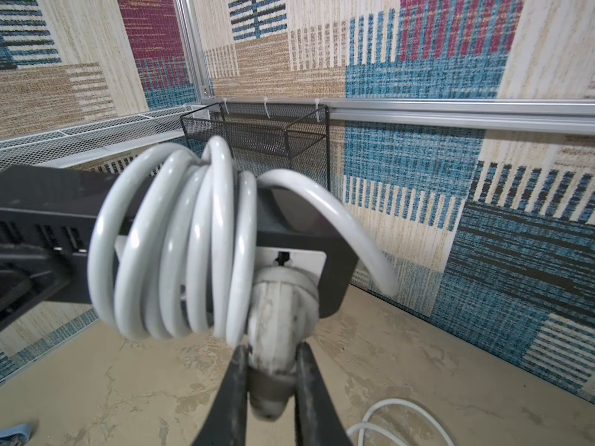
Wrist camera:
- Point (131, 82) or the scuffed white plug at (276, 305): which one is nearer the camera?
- In the comparison between point (131, 82) and the scuffed white plug at (276, 305), the closer to the camera is the scuffed white plug at (276, 305).
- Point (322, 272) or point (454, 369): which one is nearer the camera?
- In the comparison between point (322, 272) and point (454, 369), the closer to the camera is point (322, 272).
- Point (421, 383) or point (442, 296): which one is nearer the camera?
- In the comparison between point (421, 383) and point (442, 296), the closer to the camera is point (421, 383).
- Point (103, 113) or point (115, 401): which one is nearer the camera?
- In the comparison between point (103, 113) and point (115, 401), the closer to the camera is point (115, 401).
